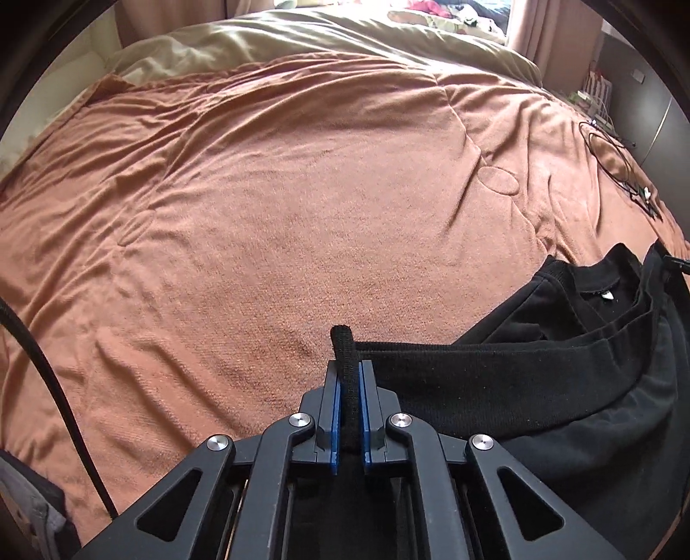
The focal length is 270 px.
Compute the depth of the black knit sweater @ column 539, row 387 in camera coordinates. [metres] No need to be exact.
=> 0.12 m
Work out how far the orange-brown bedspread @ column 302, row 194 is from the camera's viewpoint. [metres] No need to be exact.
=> 0.22 m
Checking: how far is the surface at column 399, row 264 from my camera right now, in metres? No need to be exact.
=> 0.18 m
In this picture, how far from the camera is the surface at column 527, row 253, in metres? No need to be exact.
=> 0.19 m
